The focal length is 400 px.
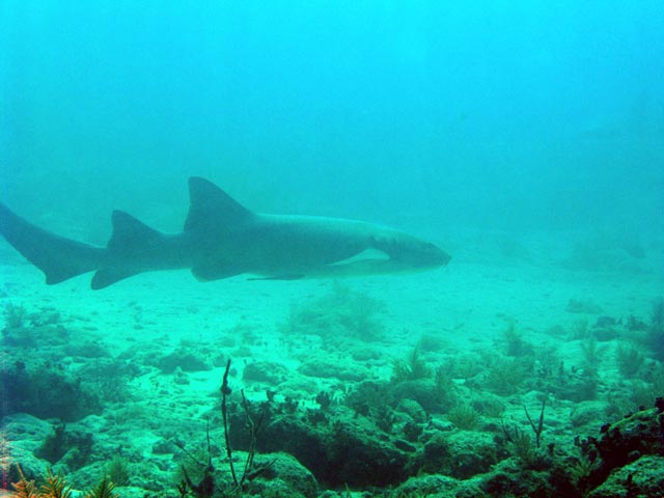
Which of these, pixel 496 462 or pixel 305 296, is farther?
pixel 305 296

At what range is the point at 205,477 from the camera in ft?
7.25

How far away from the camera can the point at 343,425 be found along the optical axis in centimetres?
354

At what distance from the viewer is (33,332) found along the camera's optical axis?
9531mm

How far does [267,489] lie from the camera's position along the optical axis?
2516 mm

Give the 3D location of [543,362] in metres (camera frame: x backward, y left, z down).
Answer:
(-8.51, -4.54, 2.44)

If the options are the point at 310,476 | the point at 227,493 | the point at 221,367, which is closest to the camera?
the point at 227,493

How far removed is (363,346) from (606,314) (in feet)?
33.4

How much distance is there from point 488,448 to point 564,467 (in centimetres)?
89

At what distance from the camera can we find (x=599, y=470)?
2.21 meters

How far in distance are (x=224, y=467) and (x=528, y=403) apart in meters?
5.16

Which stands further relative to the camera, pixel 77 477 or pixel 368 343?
pixel 368 343

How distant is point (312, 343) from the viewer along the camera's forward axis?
33.4 ft

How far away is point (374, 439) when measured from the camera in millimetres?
3406

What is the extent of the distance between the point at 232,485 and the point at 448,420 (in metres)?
3.55

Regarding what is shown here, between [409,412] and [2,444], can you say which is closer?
[2,444]

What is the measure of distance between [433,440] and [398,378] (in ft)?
13.0

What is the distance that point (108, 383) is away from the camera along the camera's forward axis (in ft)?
22.0

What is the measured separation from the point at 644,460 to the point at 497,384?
18.2 feet

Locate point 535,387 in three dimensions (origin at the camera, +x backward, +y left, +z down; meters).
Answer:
(-6.91, -3.56, 2.42)

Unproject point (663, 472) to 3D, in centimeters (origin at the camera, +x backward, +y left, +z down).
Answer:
(-169, -141, 95)

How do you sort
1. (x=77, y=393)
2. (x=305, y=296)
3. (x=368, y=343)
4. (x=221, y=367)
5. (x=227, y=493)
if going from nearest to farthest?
(x=227, y=493) < (x=77, y=393) < (x=221, y=367) < (x=368, y=343) < (x=305, y=296)

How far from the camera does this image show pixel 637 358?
25.8 ft
